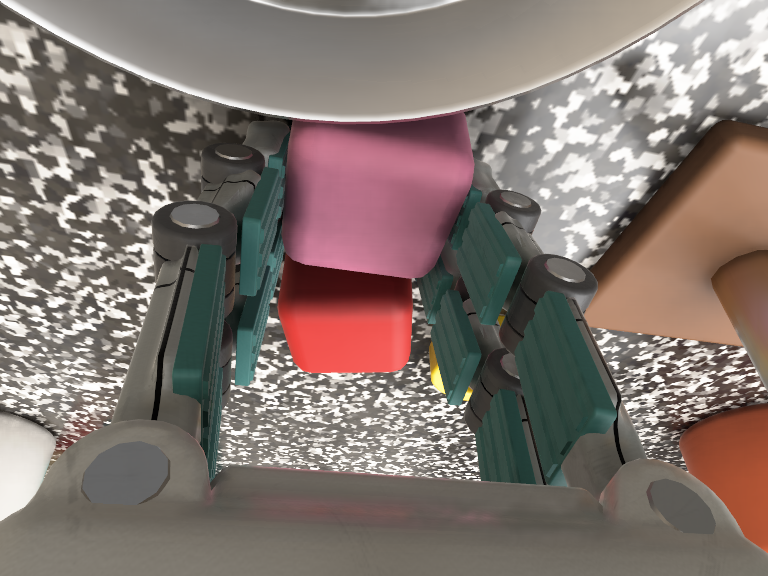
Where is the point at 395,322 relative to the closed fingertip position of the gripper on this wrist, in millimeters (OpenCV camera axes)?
(10, 27, 22)

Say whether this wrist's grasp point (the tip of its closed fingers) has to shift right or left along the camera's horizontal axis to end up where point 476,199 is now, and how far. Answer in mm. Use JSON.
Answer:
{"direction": "right", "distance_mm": 32}

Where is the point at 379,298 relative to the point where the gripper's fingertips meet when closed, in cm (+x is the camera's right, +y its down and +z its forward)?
(0.5, 1.8, 1.9)

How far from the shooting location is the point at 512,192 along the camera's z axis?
0.440 feet

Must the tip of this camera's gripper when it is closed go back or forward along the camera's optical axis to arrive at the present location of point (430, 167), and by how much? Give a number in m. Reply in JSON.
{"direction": "back", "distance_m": 0.028}

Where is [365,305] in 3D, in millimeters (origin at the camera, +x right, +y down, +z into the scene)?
(-6, 6, 167)

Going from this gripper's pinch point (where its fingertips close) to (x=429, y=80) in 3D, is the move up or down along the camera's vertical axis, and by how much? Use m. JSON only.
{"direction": "up", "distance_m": 0.034}

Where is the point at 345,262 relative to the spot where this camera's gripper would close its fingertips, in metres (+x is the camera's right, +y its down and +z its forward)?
(-0.005, 0.007, -0.004)

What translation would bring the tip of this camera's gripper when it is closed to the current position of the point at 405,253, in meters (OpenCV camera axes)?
(0.012, 0.005, -0.007)

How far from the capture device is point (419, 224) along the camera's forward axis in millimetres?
132

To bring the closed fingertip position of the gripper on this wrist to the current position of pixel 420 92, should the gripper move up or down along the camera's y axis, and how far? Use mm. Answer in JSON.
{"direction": "up", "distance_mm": 31}

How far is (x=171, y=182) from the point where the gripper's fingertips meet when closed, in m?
0.07

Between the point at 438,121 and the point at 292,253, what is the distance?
2.14 inches

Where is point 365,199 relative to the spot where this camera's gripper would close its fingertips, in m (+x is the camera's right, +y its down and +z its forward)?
(0.002, -0.008, -0.023)

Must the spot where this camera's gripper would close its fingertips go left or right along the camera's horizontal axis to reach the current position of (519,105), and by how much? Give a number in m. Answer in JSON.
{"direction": "right", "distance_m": 0.046}

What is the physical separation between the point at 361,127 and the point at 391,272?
4.6 cm

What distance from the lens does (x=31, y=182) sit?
0.553ft

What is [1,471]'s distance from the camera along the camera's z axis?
0.973 ft

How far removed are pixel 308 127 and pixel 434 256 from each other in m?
0.05

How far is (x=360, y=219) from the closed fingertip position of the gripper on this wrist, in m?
0.02
